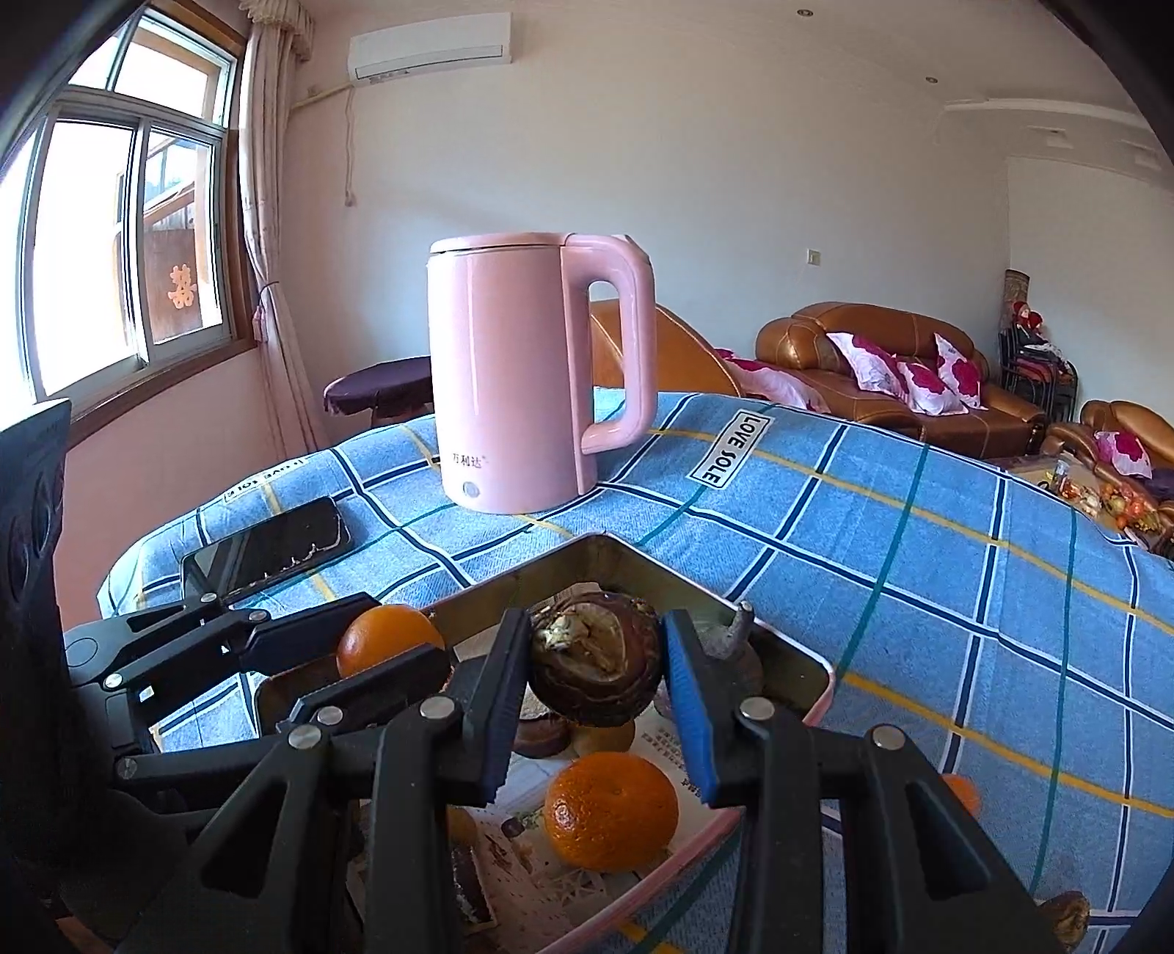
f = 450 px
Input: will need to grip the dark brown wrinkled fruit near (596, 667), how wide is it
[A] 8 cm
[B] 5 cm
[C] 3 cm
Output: [C]
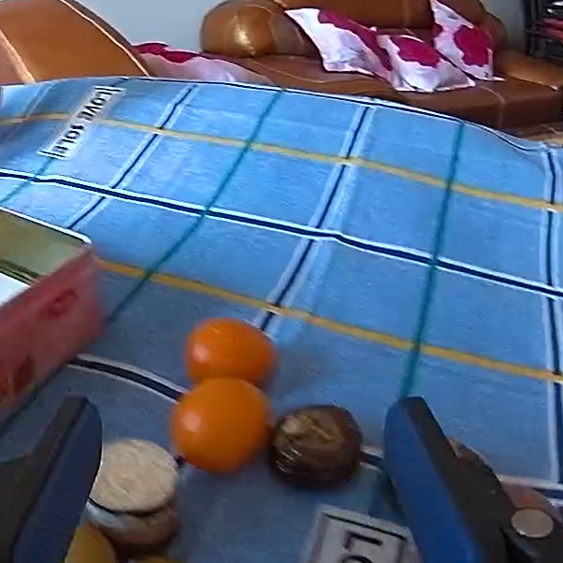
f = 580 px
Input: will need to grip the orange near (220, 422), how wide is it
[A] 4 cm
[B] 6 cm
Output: [A]
